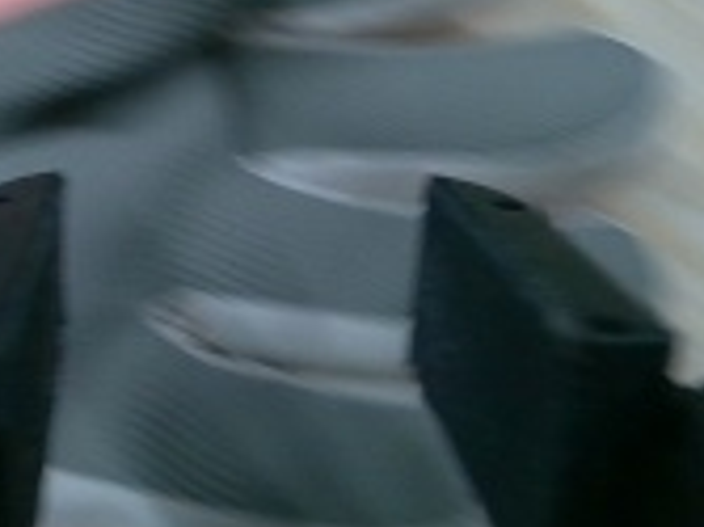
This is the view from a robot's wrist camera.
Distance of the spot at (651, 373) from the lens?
75 mm, roughly.
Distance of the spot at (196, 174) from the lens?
135 mm, roughly.
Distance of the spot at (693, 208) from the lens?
171 mm, roughly.
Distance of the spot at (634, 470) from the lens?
78 mm, roughly.
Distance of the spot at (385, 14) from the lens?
161 mm, roughly.
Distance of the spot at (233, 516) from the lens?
124 mm, roughly.
